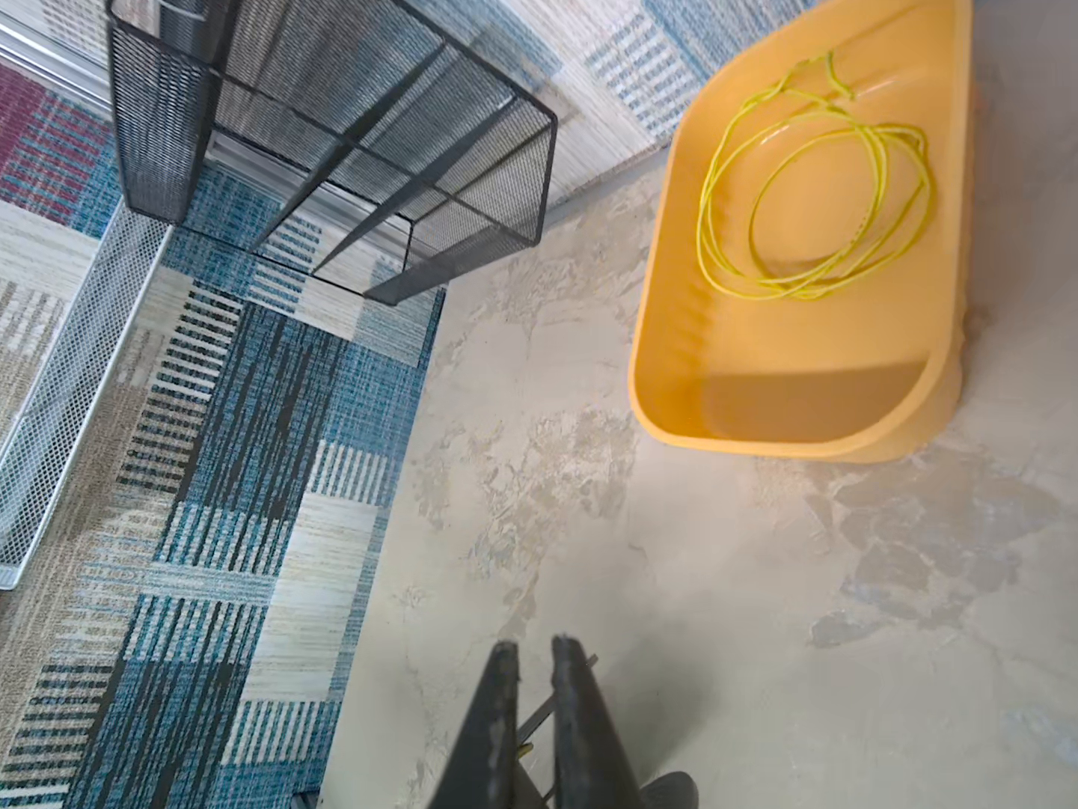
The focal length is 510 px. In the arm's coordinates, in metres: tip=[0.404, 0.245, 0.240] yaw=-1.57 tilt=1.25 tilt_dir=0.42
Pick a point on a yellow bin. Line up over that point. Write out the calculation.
Yellow bin: pixel (830, 378)
Going straight down, the gripper lands at: (932, 707)
Gap right in the picture ≈ 0.009 m, after correcting for the viewing angle (in raw pixels, the point is left of the landing spot)
Gap up in the picture ≈ 0.149 m
Picture right, in the arm's axes = (cos(yaw), sin(yaw)) = (cos(-1.57), sin(-1.57)) = (0.001, -1.000)
Picture up, in the arm's axes = (-sin(yaw), cos(yaw)) = (1.000, 0.001)
Move = gap right × picture right + gap up × picture up = 0.009 × (0.001, -1.000) + 0.149 × (1.000, 0.001) = (0.149, -0.009) m
Goal = tip + move = (0.404, 0.245) + (0.149, -0.009) = (0.553, 0.236) m
Length of the move = √(0.149² + (-0.009)²) = 0.149 m
Lined up before moving (within 0.02 m)? 0.149 ≥ 0.02, so no
